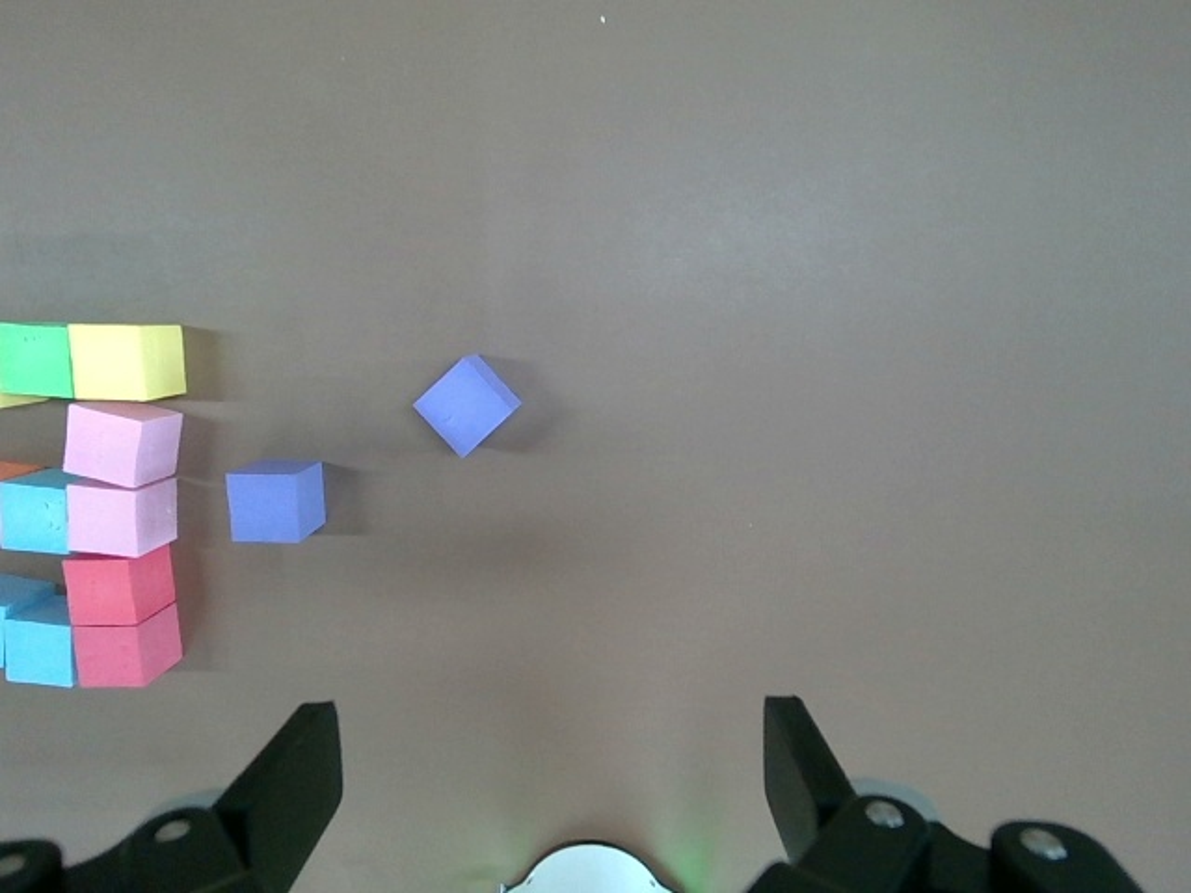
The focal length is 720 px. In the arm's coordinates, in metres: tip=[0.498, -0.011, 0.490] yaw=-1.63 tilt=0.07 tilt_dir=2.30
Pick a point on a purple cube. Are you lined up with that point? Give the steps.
Purple cube: pixel (469, 400)
Where the gripper would land: (610, 423)
Gap right in the image ≈ -0.114 m
Gap up in the image ≈ 0.027 m
Image right, in the arm's axes = (cos(yaw), sin(yaw)) = (cos(-1.63), sin(-1.63)) = (-0.059, -0.998)
Image up, in the arm's axes = (-sin(yaw), cos(yaw)) = (0.998, -0.059)
Move = gap right · image right + gap up · image up = -0.114 · (-0.059, -0.998) + 0.027 · (0.998, -0.059) = (0.034, 0.112) m
New position = tip + move = (0.498, -0.011) + (0.034, 0.112) = (0.532, 0.101) m
Distance to move = √(0.034² + 0.112²) = 0.117 m
Lined up (within 0.02 m)? 0.117 ≥ 0.02, so no
